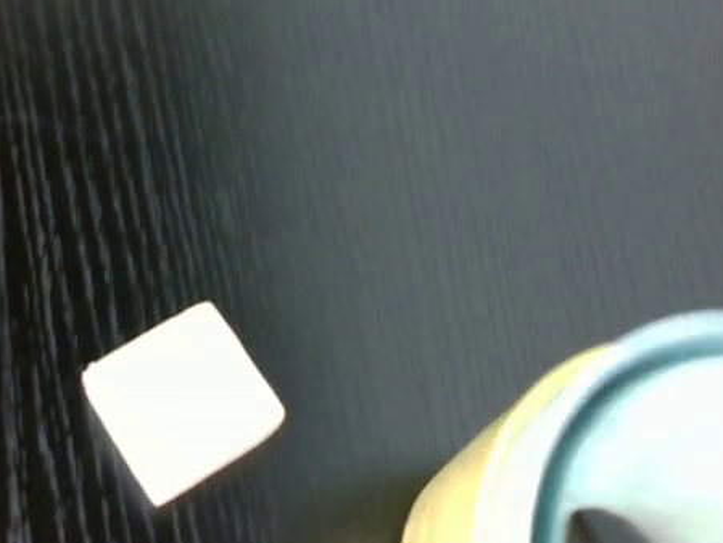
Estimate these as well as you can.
<question>Between the spot at pixel (566, 47) and the spot at pixel (205, 120), which is nearer the lens?</question>
<answer>That's the spot at pixel (205, 120).</answer>
<question>Find out if the spot at pixel (466, 113) is farther than 0.6 m from the camera
(Y/N)</question>
<answer>N</answer>
<question>How far apart are the spot at pixel (252, 268) and the spot at pixel (113, 194) in real space, point to point? No need to be exact.</question>
<answer>Just about 0.05 m.</answer>
<question>How much distance lies between the spot at pixel (280, 178) and the spot at pixel (566, 47), point to point? No need to be exact.</question>
<answer>About 0.12 m apart.</answer>
<question>How far is the spot at pixel (252, 268) from where the picture was taken? No need to be exact.</question>
<answer>The camera is 0.29 m from the spot at pixel (252, 268).</answer>
<question>How far is the spot at pixel (280, 178) from me, looking through this camera? No need to be exact.</question>
<answer>0.30 m, roughly.</answer>
<question>If I'm looking through this camera, how far away is the spot at pixel (113, 194)? No need to be exact.</question>
<answer>The depth is 0.28 m.</answer>
<question>Camera-to-spot at pixel (214, 131) range? No need to be exact.</question>
<answer>It's about 0.30 m away.</answer>
